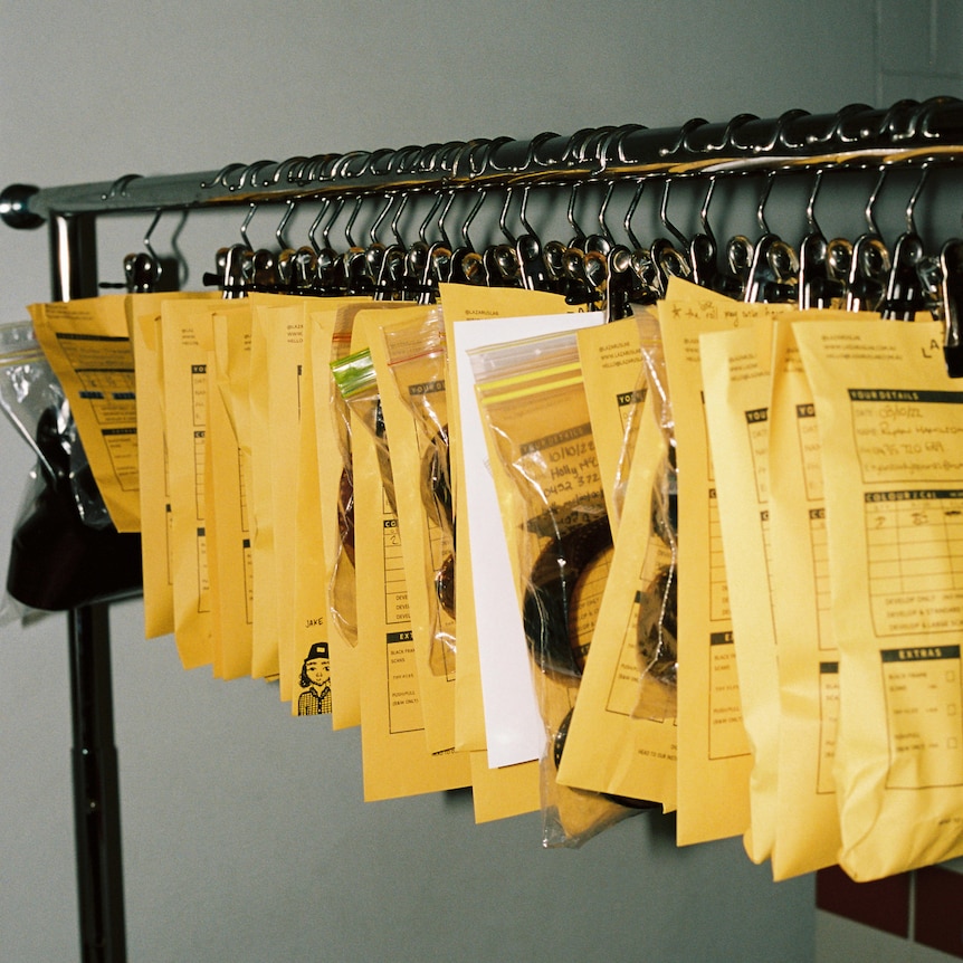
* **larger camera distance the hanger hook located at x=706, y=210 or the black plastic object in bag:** black plastic object in bag
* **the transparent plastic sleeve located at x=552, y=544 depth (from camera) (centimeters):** 80.7
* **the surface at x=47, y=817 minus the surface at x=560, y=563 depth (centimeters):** 44.8
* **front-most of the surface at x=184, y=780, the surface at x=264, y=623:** surface at x=264, y=623
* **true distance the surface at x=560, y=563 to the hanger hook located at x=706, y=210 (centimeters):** 18.5
